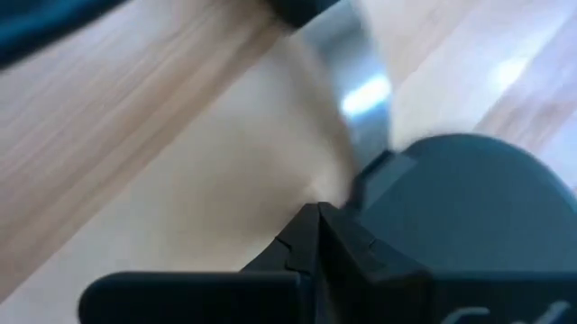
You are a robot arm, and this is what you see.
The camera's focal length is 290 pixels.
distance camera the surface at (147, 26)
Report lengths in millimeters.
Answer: I'd estimate 74 mm.
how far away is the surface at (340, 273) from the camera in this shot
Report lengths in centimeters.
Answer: I'd estimate 7.3 cm.
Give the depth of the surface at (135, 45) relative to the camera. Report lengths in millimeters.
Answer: The surface at (135, 45) sits about 74 mm away.
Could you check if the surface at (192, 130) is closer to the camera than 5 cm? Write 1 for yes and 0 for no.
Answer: 0
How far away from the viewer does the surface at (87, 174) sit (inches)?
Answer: 3.0 in, roughly.
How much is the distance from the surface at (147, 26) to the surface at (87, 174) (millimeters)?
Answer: Looks like 42 mm.
